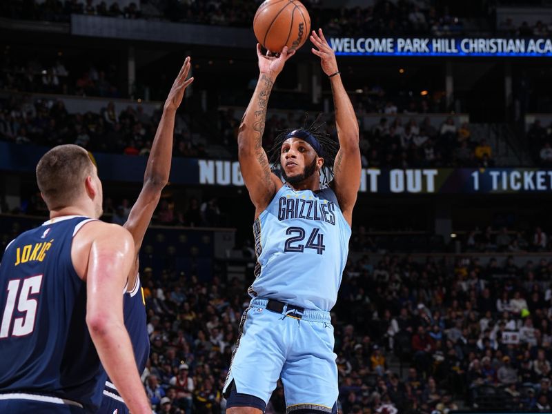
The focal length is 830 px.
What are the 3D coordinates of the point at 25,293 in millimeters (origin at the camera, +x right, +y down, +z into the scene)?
(-950, 329, 3150)

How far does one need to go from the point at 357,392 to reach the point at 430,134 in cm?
1389

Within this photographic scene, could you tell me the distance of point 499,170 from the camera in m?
27.1

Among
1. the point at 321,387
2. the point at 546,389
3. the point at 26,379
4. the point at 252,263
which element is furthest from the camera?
the point at 252,263

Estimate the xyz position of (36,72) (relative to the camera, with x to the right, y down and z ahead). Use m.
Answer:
(-7.97, -4.50, 27.66)

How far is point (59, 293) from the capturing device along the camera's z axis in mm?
3117

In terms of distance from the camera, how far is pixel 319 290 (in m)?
5.46

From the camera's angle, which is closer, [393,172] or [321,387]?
[321,387]

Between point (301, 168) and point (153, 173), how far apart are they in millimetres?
1750

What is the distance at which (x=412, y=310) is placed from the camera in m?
21.5

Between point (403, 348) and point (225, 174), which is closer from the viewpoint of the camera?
point (403, 348)

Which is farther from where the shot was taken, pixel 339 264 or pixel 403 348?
pixel 403 348

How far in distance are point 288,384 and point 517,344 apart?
15762 millimetres

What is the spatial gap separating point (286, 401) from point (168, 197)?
23.4 m

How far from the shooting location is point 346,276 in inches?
916

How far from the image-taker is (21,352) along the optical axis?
3090 millimetres

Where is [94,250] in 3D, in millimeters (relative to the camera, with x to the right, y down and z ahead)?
(-672, 159, 3066)

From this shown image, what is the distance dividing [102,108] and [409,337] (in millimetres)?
11595

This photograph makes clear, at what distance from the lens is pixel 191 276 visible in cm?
2316

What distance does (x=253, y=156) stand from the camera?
18.8ft

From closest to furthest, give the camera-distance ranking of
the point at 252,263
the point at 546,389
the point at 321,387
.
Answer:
the point at 321,387, the point at 546,389, the point at 252,263

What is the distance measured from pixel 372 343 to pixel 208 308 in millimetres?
4202

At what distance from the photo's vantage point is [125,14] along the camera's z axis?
90.2 ft
